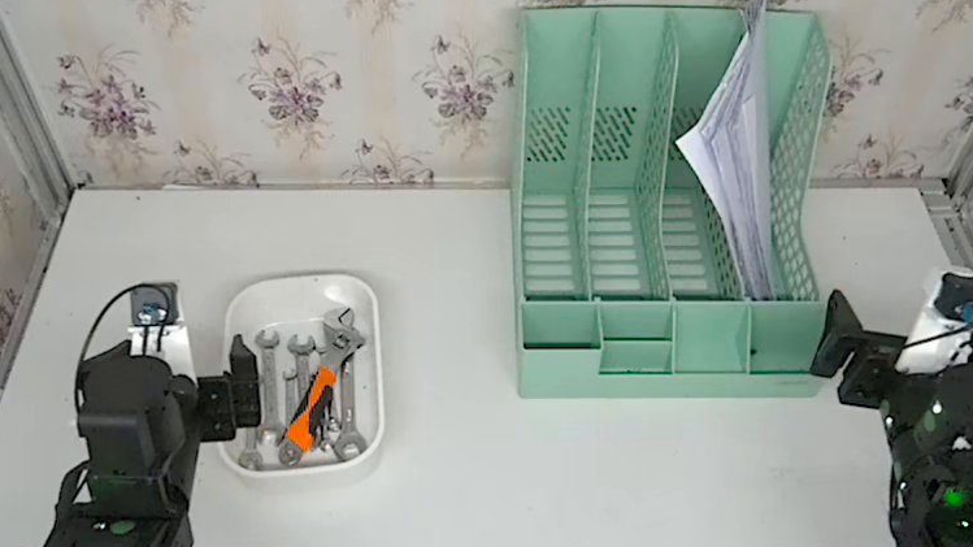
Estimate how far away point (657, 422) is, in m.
1.021
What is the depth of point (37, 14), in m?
1.068
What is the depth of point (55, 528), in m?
0.642
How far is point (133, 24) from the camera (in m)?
1.081
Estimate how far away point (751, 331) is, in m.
1.002
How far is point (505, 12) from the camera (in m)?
1.092
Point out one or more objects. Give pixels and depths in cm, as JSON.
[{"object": "white paper sheets", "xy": [726, 138], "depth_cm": 90.9}]
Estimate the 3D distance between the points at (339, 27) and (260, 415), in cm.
50.0
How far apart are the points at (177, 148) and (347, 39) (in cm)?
28.2
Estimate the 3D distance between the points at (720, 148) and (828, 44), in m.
0.322
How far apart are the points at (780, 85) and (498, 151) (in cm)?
35.3
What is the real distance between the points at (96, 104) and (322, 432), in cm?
51.1
